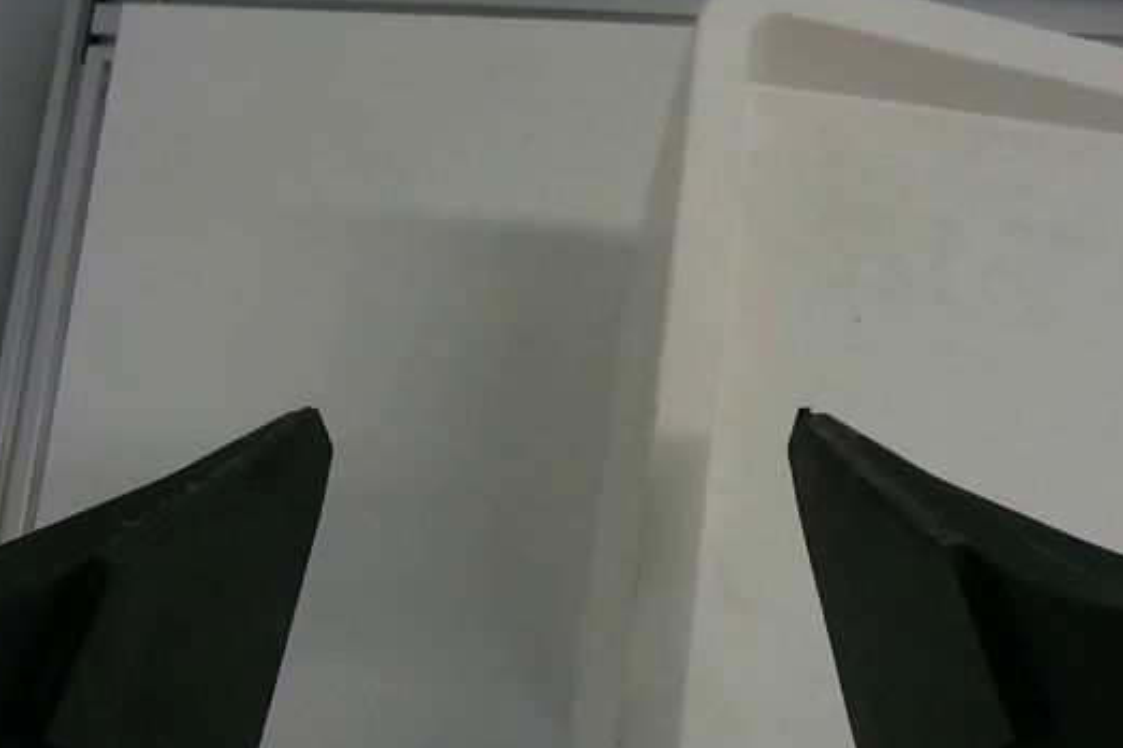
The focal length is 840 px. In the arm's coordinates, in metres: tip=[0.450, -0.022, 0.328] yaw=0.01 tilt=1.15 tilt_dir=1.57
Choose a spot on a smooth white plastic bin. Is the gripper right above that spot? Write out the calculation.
Smooth white plastic bin: at (956, 231)
Spot straight below the gripper: (559, 521)
Gap right in the image ~ 0.114 m
Gap up in the image ~ 0.068 m
Image right, in the arm's axes = (cos(yaw), sin(yaw)) = (cos(0.01), sin(0.01)) = (1.000, 0.010)
Image up, in the arm's axes = (-sin(yaw), cos(yaw)) = (-0.010, 1.000)
Move = gap right * image right + gap up * image up = 0.114 * (1.000, 0.010) + 0.068 * (-0.010, 1.000) = (0.113, 0.069) m
Goal = tip + move = (0.450, -0.022) + (0.113, 0.069) = (0.563, 0.047) m
Distance to move = sqrt(0.113**2 + 0.069**2) = 0.132 m
Lined up (within 0.02 m)? 0.132 >= 0.02, so no
